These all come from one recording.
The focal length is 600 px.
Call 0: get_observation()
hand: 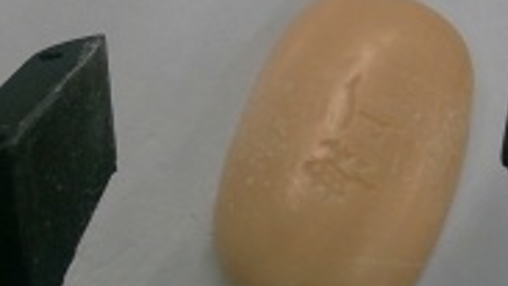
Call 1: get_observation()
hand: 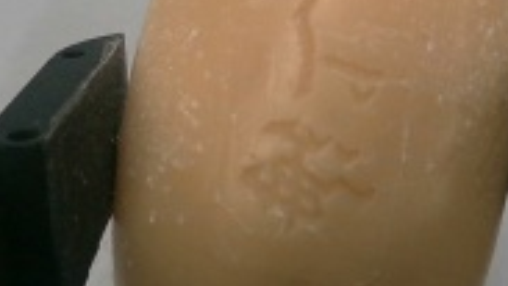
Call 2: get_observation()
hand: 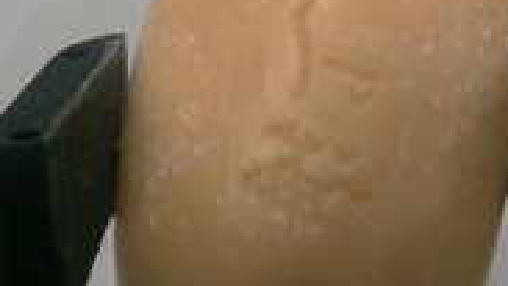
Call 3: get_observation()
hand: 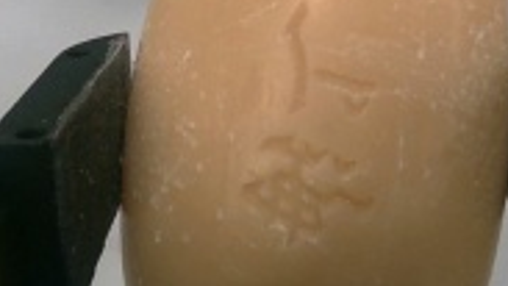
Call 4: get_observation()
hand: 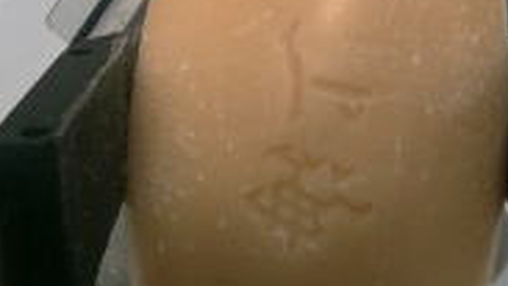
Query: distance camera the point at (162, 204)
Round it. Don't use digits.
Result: Nine centimetres.
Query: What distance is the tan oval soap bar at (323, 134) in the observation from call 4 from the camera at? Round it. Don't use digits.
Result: Eight centimetres.
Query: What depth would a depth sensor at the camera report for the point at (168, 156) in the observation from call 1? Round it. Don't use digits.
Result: Eight centimetres.
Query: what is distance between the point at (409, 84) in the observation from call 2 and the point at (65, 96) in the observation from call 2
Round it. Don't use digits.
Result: Five centimetres.
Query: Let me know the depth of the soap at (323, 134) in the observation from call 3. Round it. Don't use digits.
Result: Eight centimetres.
